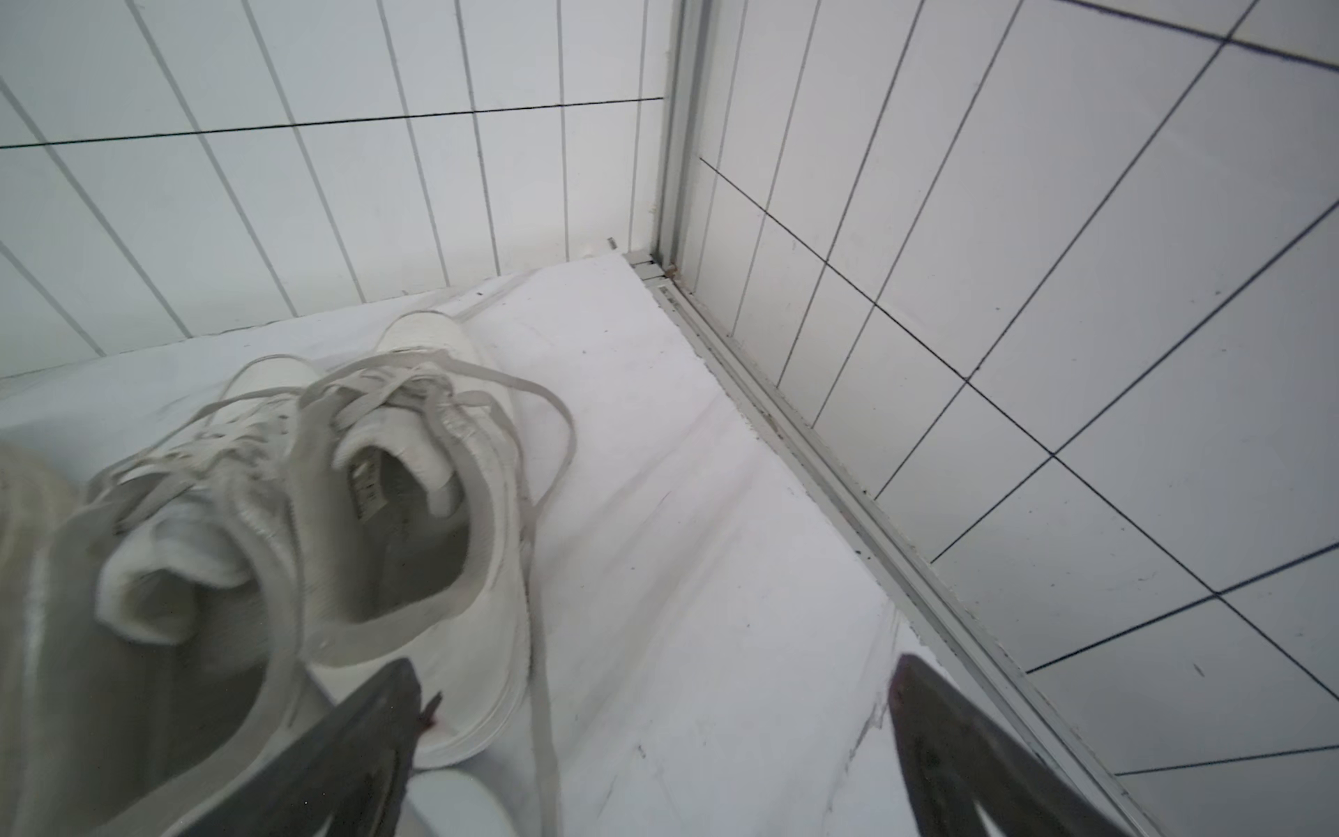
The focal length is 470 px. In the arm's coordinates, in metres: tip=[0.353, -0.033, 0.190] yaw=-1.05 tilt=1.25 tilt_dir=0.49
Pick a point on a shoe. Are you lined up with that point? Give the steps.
Shoe: at (415, 405)
Where the gripper would land, going straight down: (620, 816)
Error right in the picture ≈ -0.106 m
Error up in the picture ≈ 0.123 m
Picture right, in the arm's axes = (cos(yaw), sin(yaw)) = (cos(-1.05), sin(-1.05)) = (0.498, -0.867)
Picture up, in the arm's axes = (-sin(yaw), cos(yaw)) = (0.867, 0.498)
Move = error right * picture right + error up * picture up = -0.106 * (0.498, -0.867) + 0.123 * (0.867, 0.498) = (0.054, 0.153) m
Goal = tip + move = (0.353, -0.033) + (0.054, 0.153) = (0.407, 0.120) m
Distance to move = sqrt(0.054^2 + 0.153^2) = 0.162 m
Lined up (within 0.02 m)? 0.162 >= 0.02, so no
